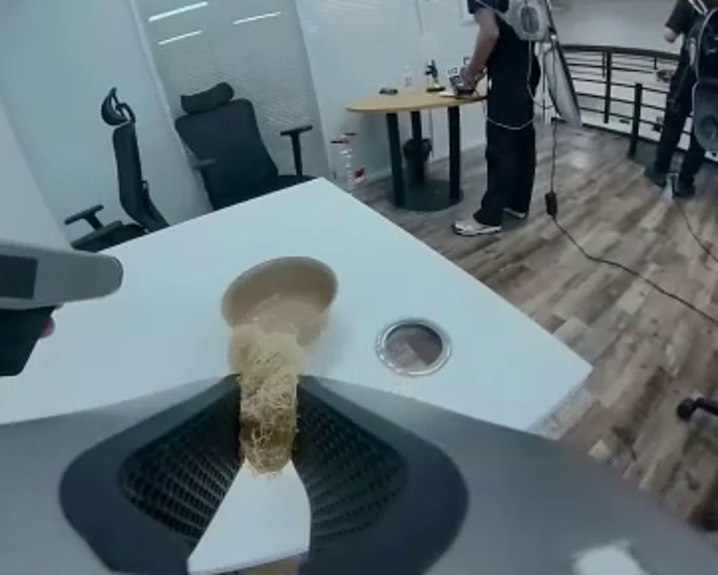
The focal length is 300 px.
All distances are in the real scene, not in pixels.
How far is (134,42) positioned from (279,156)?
127.2cm

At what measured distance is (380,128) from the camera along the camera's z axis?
2257mm

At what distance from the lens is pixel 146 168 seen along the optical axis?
61.88 inches

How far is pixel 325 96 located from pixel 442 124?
1.15 metres

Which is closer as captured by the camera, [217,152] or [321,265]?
[321,265]

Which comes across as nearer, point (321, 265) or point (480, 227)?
point (321, 265)

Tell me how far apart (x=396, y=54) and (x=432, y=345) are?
8.306 feet

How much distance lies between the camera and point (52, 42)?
0.82 m

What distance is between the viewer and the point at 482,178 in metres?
2.27

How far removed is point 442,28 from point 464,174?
1.27 m

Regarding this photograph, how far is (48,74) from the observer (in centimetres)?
91.5

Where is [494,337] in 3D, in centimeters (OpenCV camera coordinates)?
(12.2, 4.6, 27.9)

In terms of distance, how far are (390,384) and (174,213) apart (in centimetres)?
215.2

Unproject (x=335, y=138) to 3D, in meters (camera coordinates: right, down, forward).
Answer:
(-0.144, -1.125, 2.117)

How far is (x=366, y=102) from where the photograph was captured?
1.79m

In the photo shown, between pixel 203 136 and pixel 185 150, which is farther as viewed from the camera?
pixel 185 150

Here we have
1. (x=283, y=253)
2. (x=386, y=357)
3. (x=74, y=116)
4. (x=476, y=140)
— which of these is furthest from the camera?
(x=476, y=140)

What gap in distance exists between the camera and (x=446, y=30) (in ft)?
6.81

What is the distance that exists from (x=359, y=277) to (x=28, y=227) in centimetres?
221.8

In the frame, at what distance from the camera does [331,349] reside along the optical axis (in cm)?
29.0

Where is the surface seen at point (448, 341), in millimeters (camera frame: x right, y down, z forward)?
(81, 49, 281)

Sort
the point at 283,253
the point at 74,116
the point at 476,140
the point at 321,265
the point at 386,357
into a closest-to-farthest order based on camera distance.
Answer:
the point at 386,357
the point at 321,265
the point at 283,253
the point at 74,116
the point at 476,140

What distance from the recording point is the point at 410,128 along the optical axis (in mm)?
2323
